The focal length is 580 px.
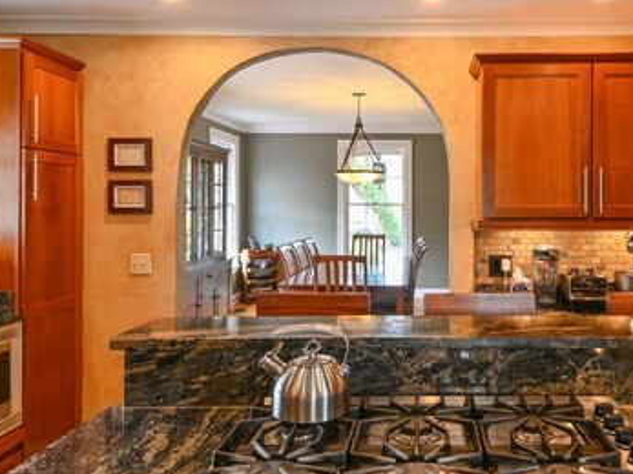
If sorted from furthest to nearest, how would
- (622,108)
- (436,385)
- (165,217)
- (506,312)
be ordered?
(165,217) → (622,108) → (506,312) → (436,385)

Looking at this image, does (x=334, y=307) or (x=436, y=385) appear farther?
(x=334, y=307)

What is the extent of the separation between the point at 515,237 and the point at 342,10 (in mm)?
1702

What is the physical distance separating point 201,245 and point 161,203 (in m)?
2.48

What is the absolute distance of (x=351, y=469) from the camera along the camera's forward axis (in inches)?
44.7

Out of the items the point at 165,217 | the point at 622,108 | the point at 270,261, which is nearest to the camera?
the point at 622,108

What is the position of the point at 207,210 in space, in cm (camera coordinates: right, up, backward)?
(-110, 29, -630)

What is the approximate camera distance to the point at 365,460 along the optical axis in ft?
3.84

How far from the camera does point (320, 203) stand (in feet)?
28.4

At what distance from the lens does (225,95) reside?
20.3ft

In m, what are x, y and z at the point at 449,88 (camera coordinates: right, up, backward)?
(0.82, 0.92, -3.45)

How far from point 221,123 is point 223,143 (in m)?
0.29

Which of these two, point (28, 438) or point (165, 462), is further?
point (28, 438)

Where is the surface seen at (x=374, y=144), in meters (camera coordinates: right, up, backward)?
(0.87, 1.35, -8.37)

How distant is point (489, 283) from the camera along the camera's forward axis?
11.3ft

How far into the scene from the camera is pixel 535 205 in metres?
2.95

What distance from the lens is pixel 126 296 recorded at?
148 inches

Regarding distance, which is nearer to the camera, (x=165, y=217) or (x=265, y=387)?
(x=265, y=387)

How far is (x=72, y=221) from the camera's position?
3.66m

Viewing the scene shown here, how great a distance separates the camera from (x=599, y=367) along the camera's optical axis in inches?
57.4

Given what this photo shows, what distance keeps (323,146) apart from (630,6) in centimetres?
586

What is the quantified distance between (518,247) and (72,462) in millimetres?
2784

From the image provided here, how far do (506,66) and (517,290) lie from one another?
124 cm
